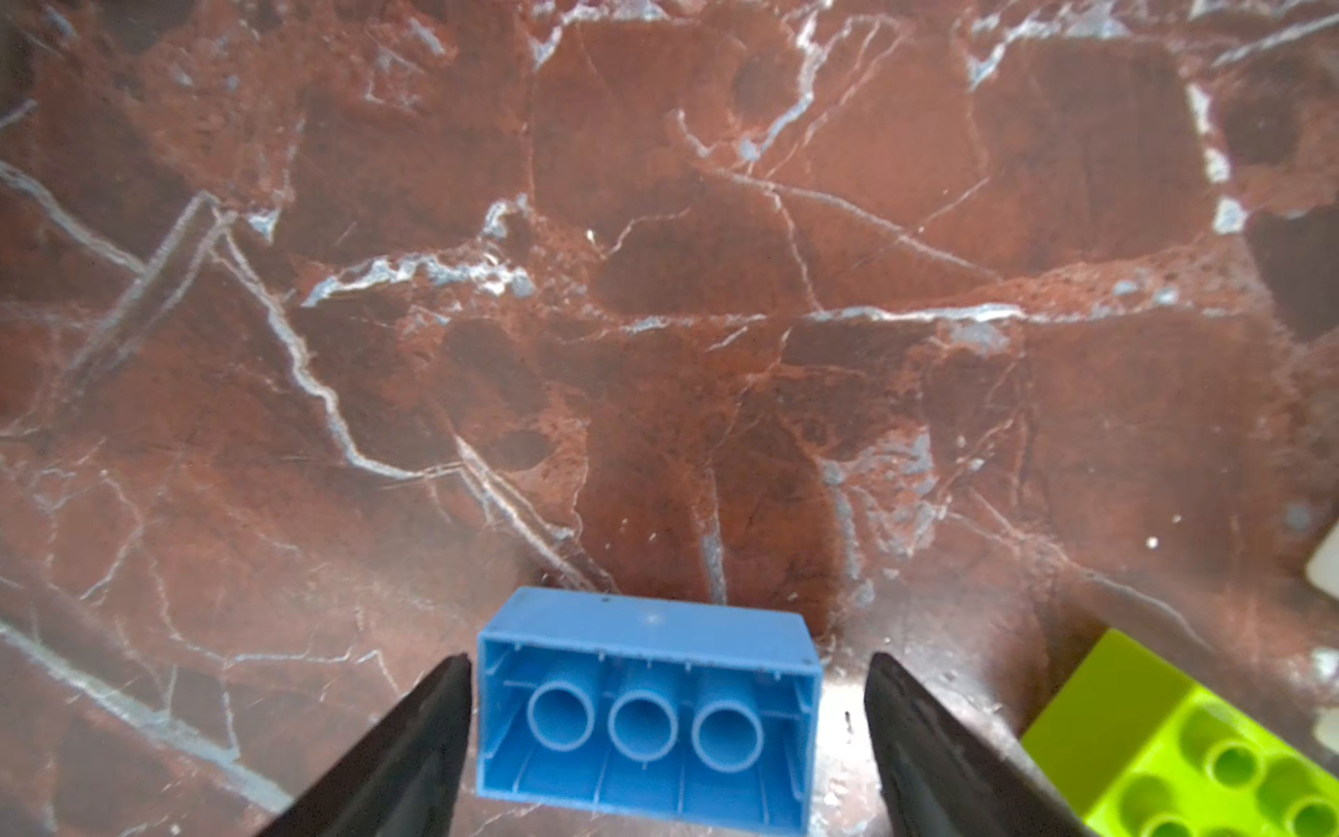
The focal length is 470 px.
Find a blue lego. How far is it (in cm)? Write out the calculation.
Location: (648, 704)
Edge pixels: (479, 692), (816, 726)
Span in the image = √((816 - 479)² + (726 - 692)²) = 339 px
Physical span ≈ 6.4 cm
Depth = focal length · physical span / span in the image = 470 · 6.4 / 339 = 8.9 cm
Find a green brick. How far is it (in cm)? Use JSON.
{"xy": [1160, 762], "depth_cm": 8.3}
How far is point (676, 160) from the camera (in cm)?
10.0
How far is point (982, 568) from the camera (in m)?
0.102
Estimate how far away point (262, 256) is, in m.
0.111
